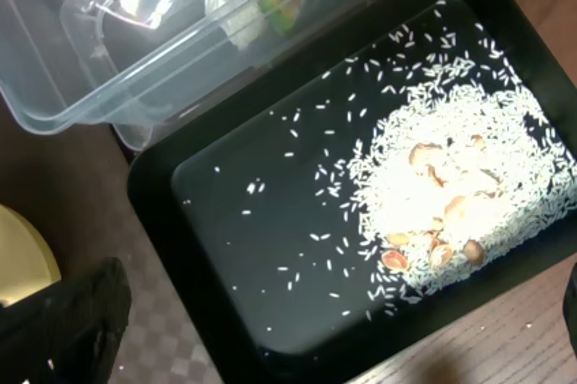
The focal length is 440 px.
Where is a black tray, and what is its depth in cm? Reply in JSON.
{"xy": [280, 337], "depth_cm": 30.2}
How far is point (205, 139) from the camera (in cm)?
31.7
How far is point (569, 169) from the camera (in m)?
0.28
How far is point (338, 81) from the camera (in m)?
0.31
